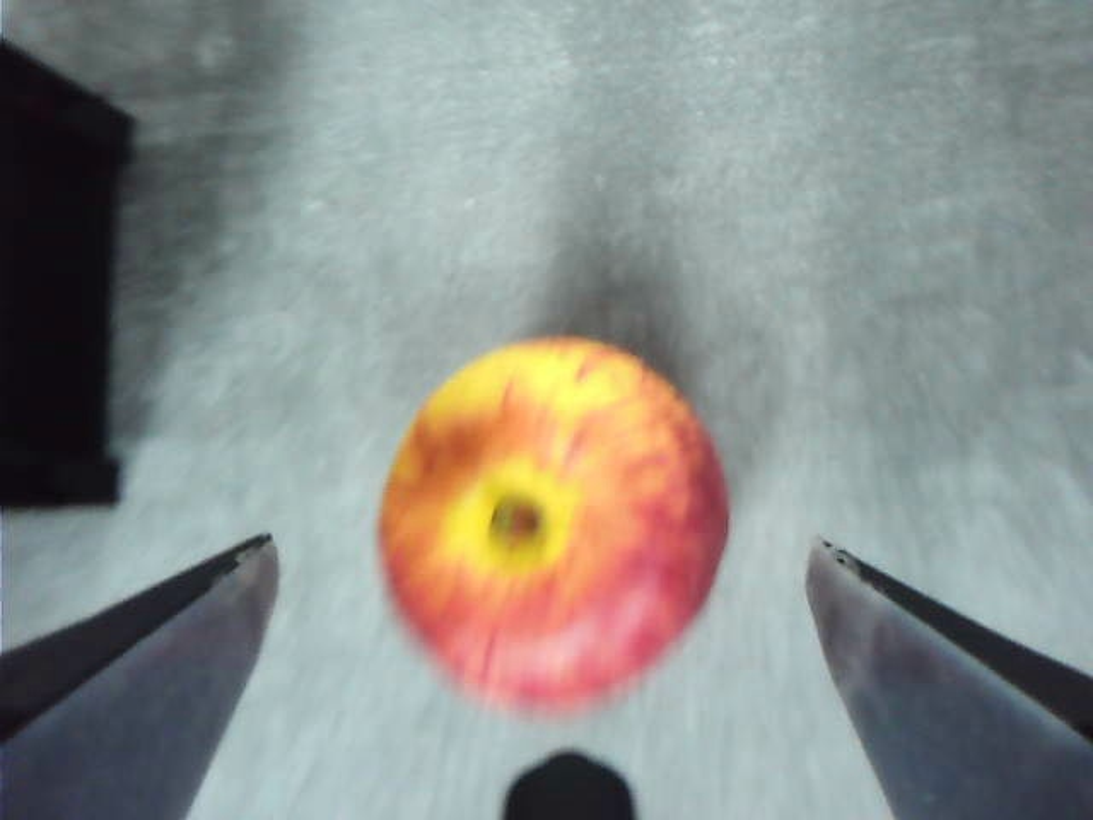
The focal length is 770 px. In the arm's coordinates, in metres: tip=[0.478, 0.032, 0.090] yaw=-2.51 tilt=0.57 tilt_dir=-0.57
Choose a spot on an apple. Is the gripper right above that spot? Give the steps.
Apple: at (555, 516)
Where the gripper would land: (567, 554)
Gap right in the picture ≈ -0.002 m
Gap up in the picture ≈ 0.007 m
Picture right, in the arm's axes = (cos(yaw), sin(yaw)) = (cos(-2.51), sin(-2.51)) = (-0.807, -0.590)
Picture up, in the arm's axes = (-sin(yaw), cos(yaw)) = (0.590, -0.807)
Move = gap right × picture right + gap up × picture up = -0.002 × (-0.807, -0.590) + 0.007 × (0.590, -0.807) = (0.006, -0.004) m
New position = tip + move = (0.478, 0.032) + (0.006, -0.004) = (0.484, 0.028) m
Length of the move = √(0.006² + (-0.004)²) = 0.007 m
Lined up (within 0.02 m)? 0.007 < 0.02, so yes
